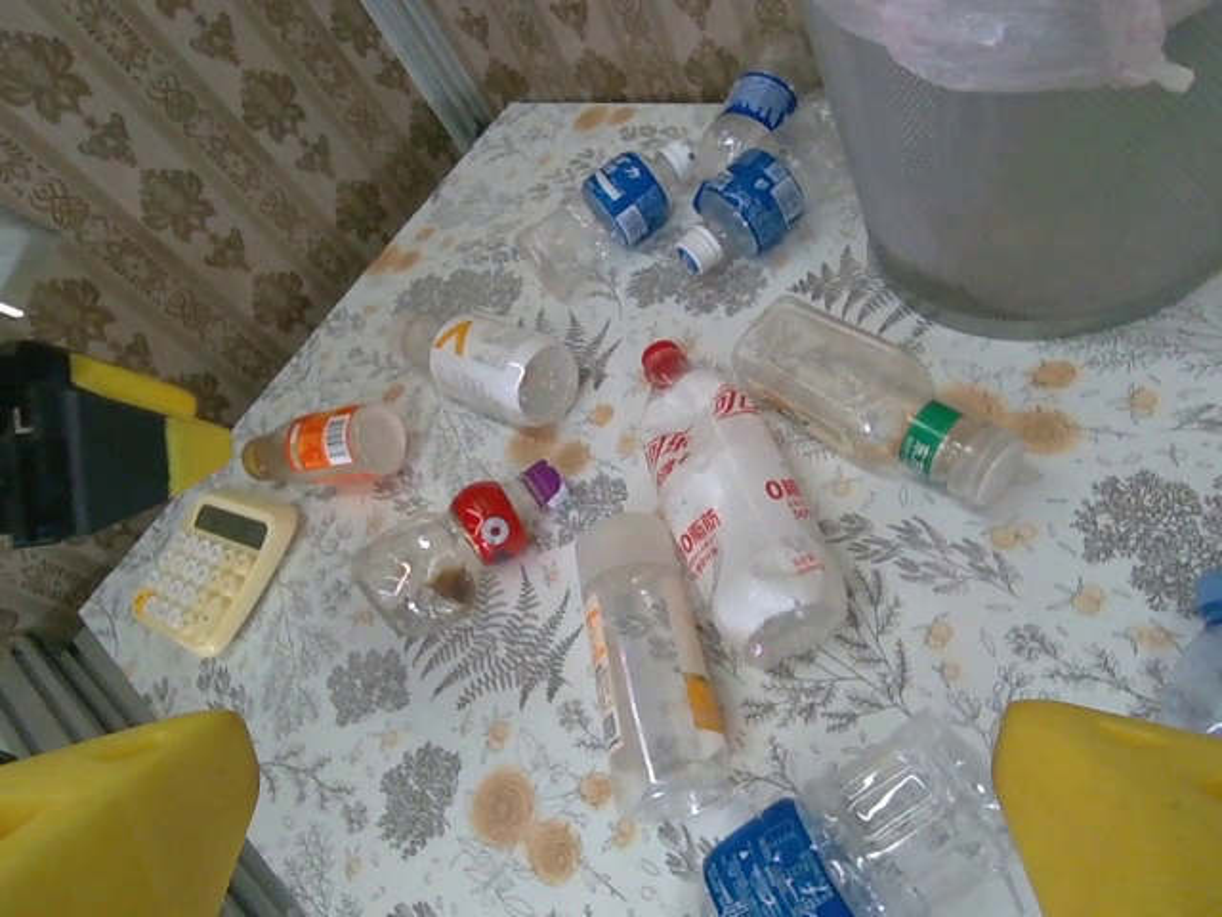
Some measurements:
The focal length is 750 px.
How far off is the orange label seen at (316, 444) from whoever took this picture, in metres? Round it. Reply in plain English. From the viewpoint of this photo, the orange label seen at (316, 444) is 0.57 metres away.
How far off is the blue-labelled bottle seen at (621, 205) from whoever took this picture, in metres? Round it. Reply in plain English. From the viewpoint of this photo, the blue-labelled bottle seen at (621, 205) is 0.59 metres away.
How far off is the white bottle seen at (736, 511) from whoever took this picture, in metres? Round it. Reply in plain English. From the viewpoint of this photo, the white bottle seen at (736, 511) is 0.40 metres away.
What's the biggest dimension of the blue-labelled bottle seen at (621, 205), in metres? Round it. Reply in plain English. Measured along its longest side, the blue-labelled bottle seen at (621, 205) is about 0.16 metres.
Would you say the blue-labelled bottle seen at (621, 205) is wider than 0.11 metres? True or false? False
